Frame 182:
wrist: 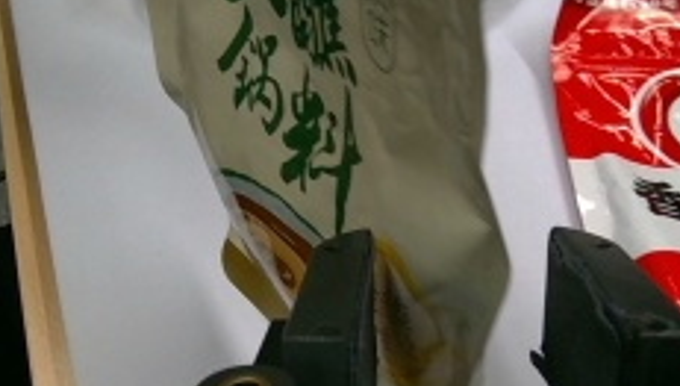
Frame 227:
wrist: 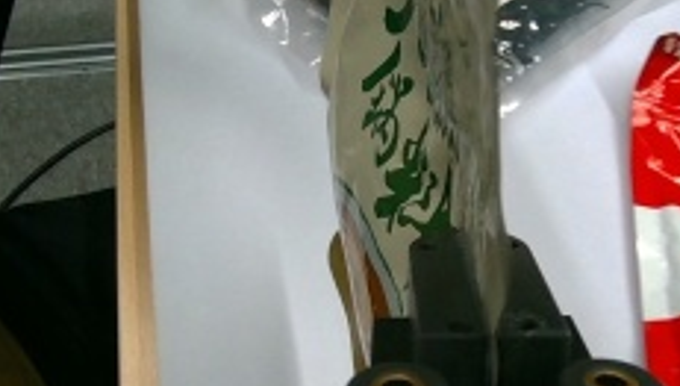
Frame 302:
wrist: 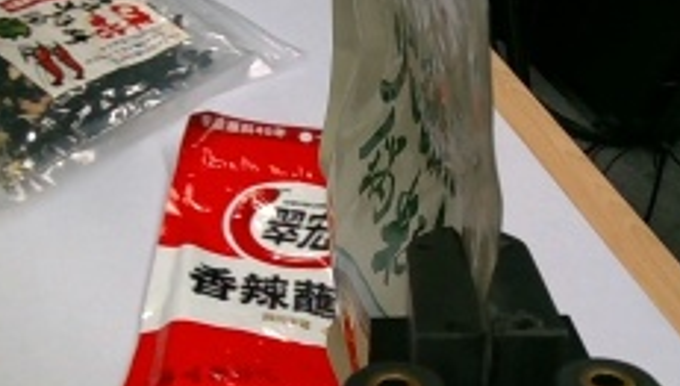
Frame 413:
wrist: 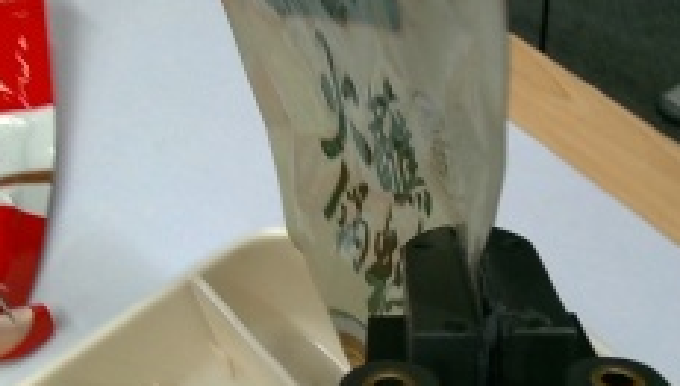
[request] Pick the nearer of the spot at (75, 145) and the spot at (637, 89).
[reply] the spot at (75, 145)
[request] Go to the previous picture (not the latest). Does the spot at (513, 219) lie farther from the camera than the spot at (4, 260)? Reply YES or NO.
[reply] YES
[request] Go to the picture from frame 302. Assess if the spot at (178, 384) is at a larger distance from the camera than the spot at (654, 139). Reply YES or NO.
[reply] NO
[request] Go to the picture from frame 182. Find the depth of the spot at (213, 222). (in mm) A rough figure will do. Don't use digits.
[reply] two hundred fifty-four millimetres
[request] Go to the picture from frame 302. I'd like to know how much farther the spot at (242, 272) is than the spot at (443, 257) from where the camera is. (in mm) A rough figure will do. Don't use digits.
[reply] two hundred seventy-six millimetres
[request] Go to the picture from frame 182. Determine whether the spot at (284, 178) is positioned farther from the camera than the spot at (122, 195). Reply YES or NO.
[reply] NO
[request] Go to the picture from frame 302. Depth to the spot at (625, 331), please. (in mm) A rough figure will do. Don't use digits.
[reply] three hundred ninety-nine millimetres
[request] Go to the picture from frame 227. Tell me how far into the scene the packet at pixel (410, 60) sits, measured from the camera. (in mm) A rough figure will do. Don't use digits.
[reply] one hundred sixteen millimetres
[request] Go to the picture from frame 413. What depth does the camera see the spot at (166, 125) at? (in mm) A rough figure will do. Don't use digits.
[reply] three hundred two millimetres
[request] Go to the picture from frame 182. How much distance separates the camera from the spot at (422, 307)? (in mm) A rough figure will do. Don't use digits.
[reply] one hundred ten millimetres
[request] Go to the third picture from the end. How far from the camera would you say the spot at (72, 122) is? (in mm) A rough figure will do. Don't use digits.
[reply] one thousand two hundred twenty-two millimetres
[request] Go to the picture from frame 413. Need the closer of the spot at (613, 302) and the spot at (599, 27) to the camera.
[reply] the spot at (613, 302)
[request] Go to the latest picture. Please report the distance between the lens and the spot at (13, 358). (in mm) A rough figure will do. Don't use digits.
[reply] two hundred twenty-seven millimetres
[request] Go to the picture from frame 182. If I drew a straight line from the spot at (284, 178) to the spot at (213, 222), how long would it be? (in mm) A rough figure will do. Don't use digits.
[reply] one hundred thirty-six millimetres
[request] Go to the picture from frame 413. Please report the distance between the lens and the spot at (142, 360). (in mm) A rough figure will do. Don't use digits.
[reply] one hundred ninety-one millimetres
